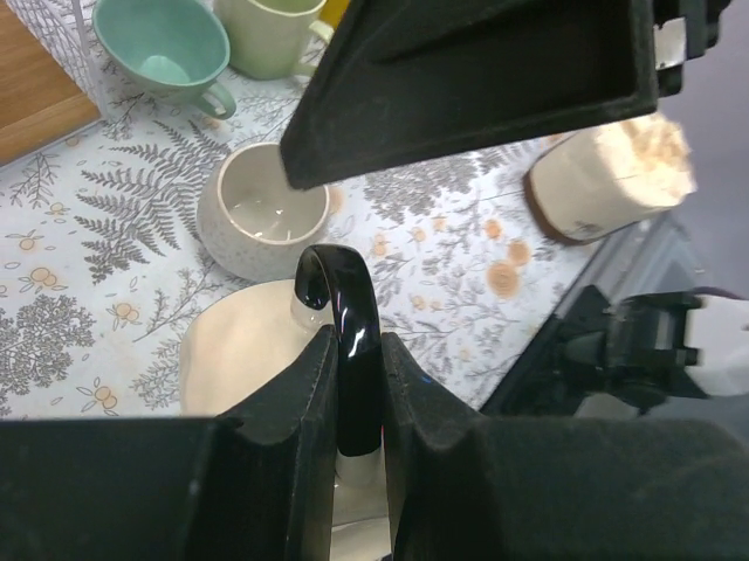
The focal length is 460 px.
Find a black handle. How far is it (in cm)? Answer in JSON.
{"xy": [348, 316], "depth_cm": 13.0}
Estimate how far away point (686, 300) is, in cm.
35.3
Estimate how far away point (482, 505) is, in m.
0.035
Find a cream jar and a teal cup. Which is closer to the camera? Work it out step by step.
Cream jar: pixel (609, 175), depth ≈ 42.2 cm
Teal cup: pixel (164, 41), depth ≈ 38.0 cm
Depths: 38.0 < 42.2
Closer to the camera: teal cup
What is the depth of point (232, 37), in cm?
38.2
